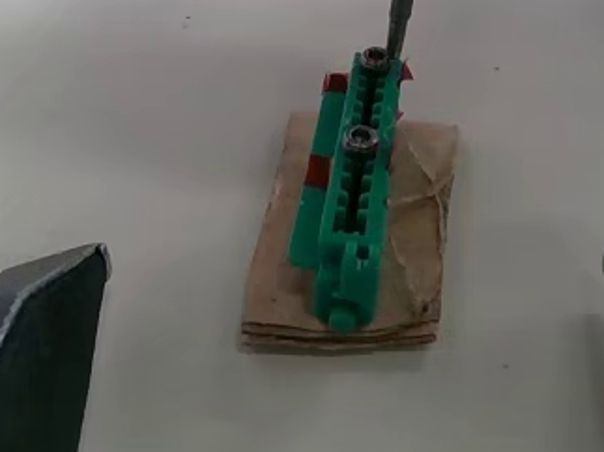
deeper of the spot at pixel (27,355) and the green block at (352,187) = green block at (352,187)
larger camera distance the spot at pixel (262,135) or the spot at pixel (365,353) = spot at pixel (262,135)
depth of the spot at pixel (320,219) (cm) = 10.1
the spot at pixel (447,103) depth value (cm) = 13.3
